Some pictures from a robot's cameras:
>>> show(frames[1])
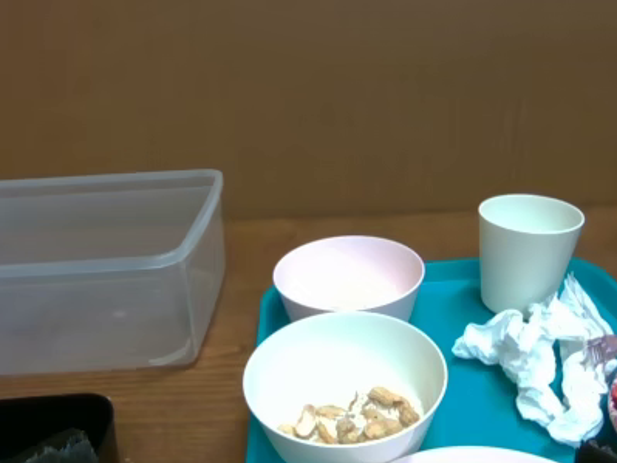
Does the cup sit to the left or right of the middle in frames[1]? Right.
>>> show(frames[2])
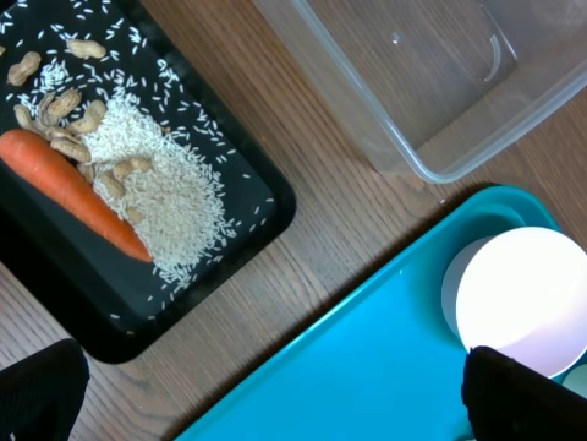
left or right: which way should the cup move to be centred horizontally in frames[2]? Left.
